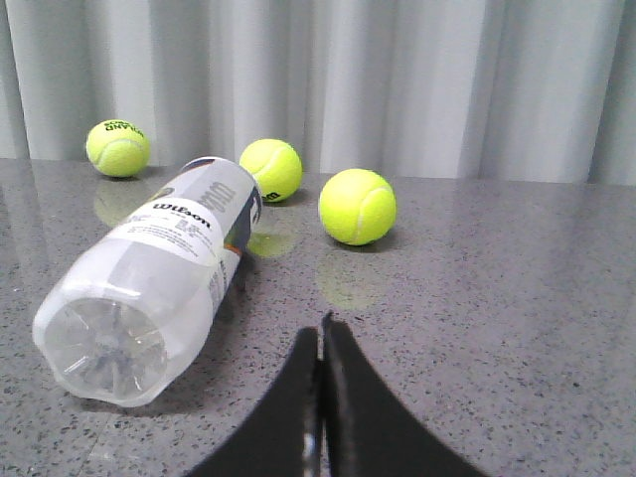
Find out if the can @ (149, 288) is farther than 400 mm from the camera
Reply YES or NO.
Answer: NO.
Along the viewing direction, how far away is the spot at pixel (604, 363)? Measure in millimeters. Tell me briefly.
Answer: 291 mm from the camera.
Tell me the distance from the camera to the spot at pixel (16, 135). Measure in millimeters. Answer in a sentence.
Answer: The spot at pixel (16, 135) sits about 634 mm away.
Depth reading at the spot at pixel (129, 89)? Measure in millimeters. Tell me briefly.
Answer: Somewhere near 622 mm.
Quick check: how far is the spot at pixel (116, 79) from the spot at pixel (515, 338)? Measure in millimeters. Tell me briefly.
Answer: 551 mm
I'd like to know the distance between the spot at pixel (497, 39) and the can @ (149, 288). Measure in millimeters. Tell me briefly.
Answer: roughly 563 mm
